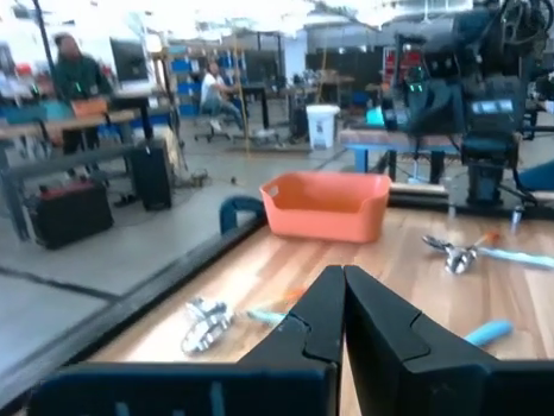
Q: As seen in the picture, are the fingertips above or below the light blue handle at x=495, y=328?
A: above
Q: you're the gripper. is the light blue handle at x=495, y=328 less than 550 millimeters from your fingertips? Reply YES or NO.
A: YES
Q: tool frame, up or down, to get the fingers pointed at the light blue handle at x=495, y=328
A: down
